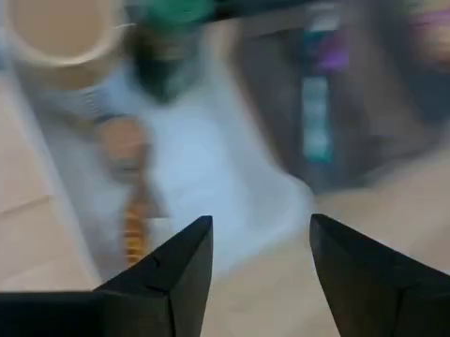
Question: In the end effector frame, what up/down move lines me up with the tan lid at 60,27?
Answer: up 7.2cm

Question: Is the tan lid at 60,27 on the left or right of the gripper as seen in the photo?
Answer: left

Question: if the hand moves 16cm straight ahead, does it still fall short of the tan lid at 60,27
(Y/N)
Answer: N

